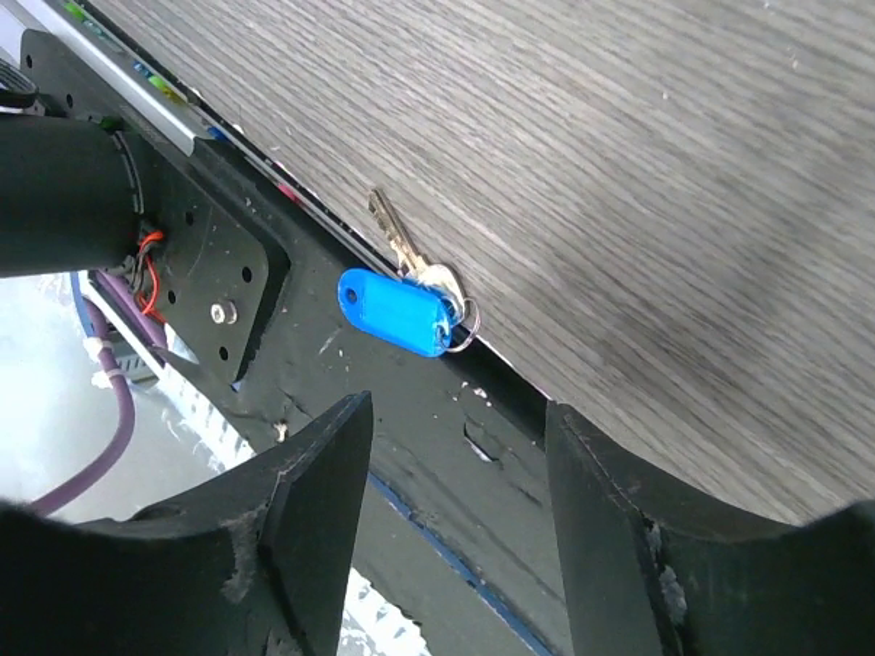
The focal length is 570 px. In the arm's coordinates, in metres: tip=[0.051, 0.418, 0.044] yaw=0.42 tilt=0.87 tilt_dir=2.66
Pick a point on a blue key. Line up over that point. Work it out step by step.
Blue key: pixel (408, 315)
Going straight down, the gripper lands at: (515, 389)
Offset right in the image ≈ -0.033 m
Offset up in the image ≈ 0.020 m
Image right, in the arm's axes = (cos(yaw), sin(yaw)) = (cos(0.42), sin(0.42)) = (0.913, 0.408)
Image up, in the arm's axes = (-sin(yaw), cos(yaw)) = (-0.408, 0.913)
Move = offset right × image right + offset up × image up = -0.033 × (0.913, 0.408) + 0.020 × (-0.408, 0.913) = (-0.038, 0.005) m
Target = tip + move = (0.051, 0.418) + (-0.038, 0.005) = (0.013, 0.423) m
Length of the move = √((-0.038)² + 0.005²) = 0.038 m
Already lined up (within 0.02 m)? 0.038 ≥ 0.02, so no
